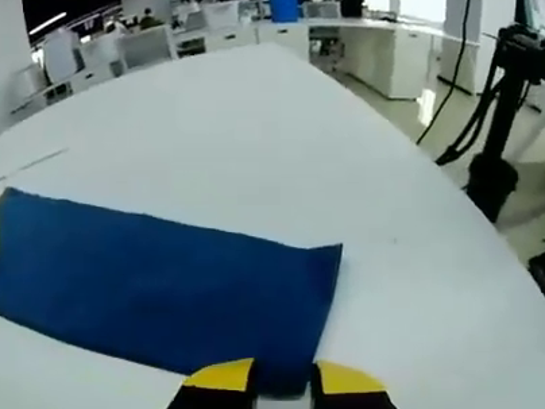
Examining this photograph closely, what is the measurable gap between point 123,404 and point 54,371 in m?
0.060

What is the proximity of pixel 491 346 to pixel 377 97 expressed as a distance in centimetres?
281.9

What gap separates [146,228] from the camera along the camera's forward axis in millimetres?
201

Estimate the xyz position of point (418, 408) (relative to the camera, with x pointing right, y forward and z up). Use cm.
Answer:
(7.1, 9.9, -9.7)

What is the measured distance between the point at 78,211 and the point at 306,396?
247 mm

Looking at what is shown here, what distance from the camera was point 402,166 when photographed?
0.238 metres

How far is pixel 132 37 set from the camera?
1.728 meters

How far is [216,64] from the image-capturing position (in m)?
0.567

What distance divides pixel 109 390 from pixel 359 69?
335.4 cm

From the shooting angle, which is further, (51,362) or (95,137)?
(95,137)

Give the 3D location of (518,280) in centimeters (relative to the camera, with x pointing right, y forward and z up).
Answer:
(17.3, 14.0, -4.8)

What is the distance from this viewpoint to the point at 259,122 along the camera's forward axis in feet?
1.039

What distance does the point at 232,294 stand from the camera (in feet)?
0.505

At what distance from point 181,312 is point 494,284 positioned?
199 mm

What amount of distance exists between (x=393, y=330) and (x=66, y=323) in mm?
204

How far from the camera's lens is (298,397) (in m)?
0.112

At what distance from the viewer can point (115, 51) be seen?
70.12 inches

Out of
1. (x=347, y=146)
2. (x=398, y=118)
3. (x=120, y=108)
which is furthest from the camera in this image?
(x=398, y=118)

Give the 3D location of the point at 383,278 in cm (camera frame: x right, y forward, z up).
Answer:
(6.6, 15.8, -4.3)

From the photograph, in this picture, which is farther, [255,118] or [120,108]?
[120,108]

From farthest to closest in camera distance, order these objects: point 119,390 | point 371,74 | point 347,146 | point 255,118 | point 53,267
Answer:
point 371,74 > point 255,118 > point 347,146 > point 53,267 > point 119,390

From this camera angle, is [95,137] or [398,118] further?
[398,118]

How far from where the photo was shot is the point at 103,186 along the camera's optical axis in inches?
10.19
